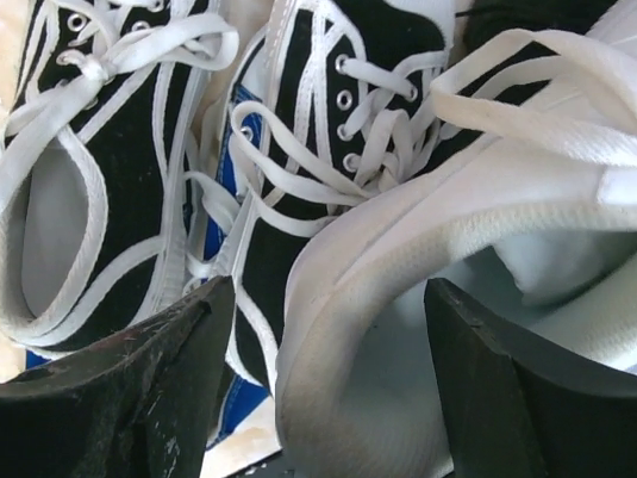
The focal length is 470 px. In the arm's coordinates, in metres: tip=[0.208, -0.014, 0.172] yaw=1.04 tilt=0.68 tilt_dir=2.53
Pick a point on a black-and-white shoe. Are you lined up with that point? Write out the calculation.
Black-and-white shoe: at (83, 199)
Spot straight below the gripper: (330, 284)
Offset right in the picture ~ -0.096 m
Offset up in the picture ~ 0.020 m
Picture right, in the arm's axes = (cos(yaw), sin(yaw)) = (cos(1.04), sin(1.04)) = (0.506, 0.862)
Picture up, in the arm's axes = (-sin(yaw), cos(yaw)) = (-0.862, 0.506)
Move = offset right * picture right + offset up * picture up = -0.096 * (0.506, 0.862) + 0.020 * (-0.862, 0.506) = (-0.066, -0.073) m
Goal = tip + move = (0.208, -0.014) + (-0.066, -0.073) = (0.142, -0.087) m
Distance to move = sqrt((-0.066)**2 + (-0.073)**2) = 0.098 m
Lined up (within 0.02 m)? 0.098 >= 0.02, so no
